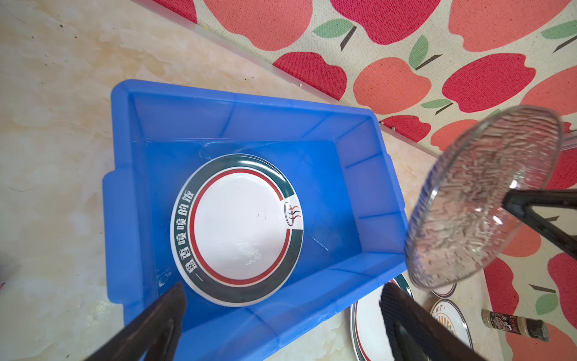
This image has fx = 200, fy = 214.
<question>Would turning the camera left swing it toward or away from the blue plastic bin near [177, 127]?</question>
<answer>toward</answer>
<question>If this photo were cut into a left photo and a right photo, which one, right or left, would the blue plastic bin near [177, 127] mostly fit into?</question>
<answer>left</answer>
